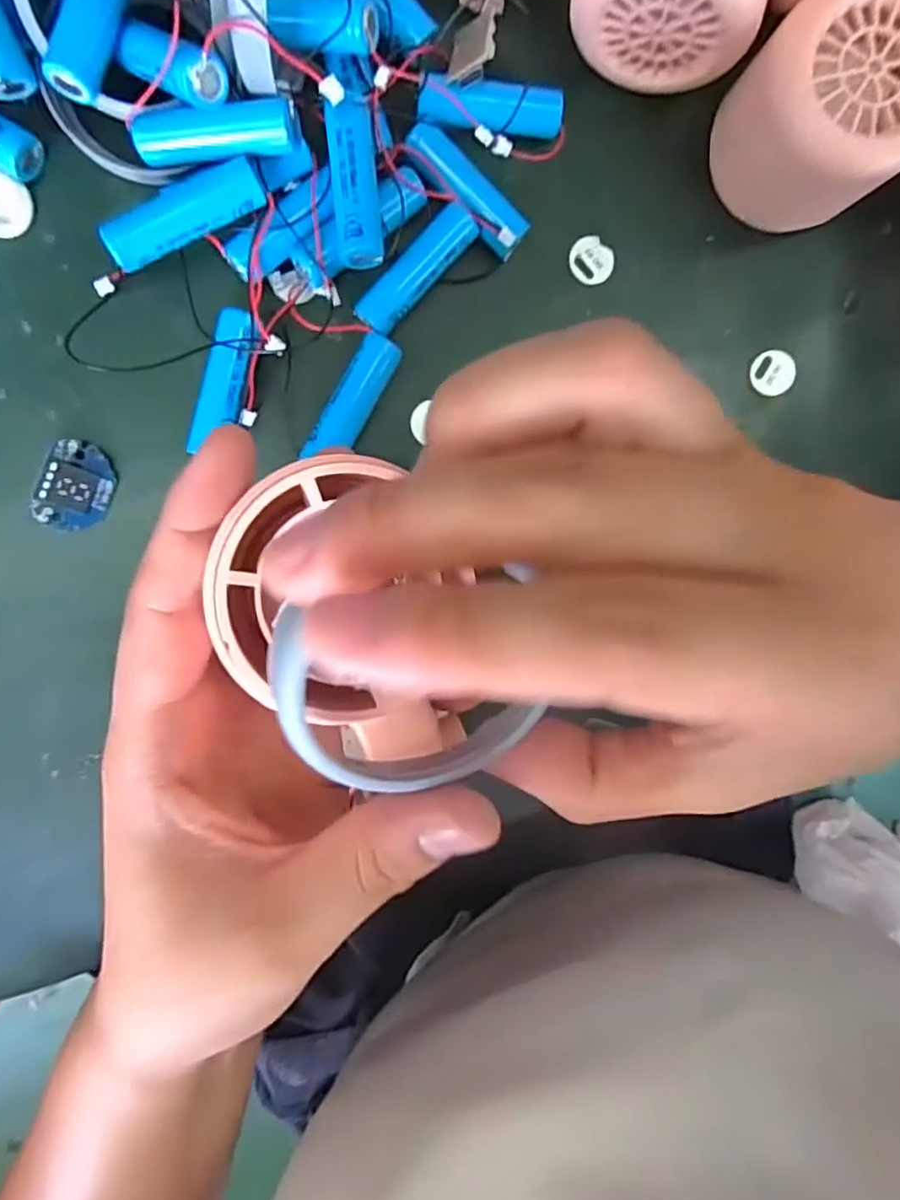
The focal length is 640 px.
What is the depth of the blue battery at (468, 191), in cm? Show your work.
Opposite edges: (411, 128), (518, 244)
Physical size ≈ 5.4 cm
Size in pixels = √((518 − 411)² + (244 − 128)²) = 158 px
Distance from the camera = focal length × physical size / size in pixels = 640 × 5.4 / 158 = 21.9 cm
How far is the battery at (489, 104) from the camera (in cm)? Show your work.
Opposite edges: (418, 98), (563, 117)
Physical size ≈ 4.9 cm
Size in pixels = √((563 − 418)² + (117 − 98)²) = 146 px
Distance from the camera = focal length × physical size / size in pixels = 640 × 4.9 / 146 = 21.5 cm
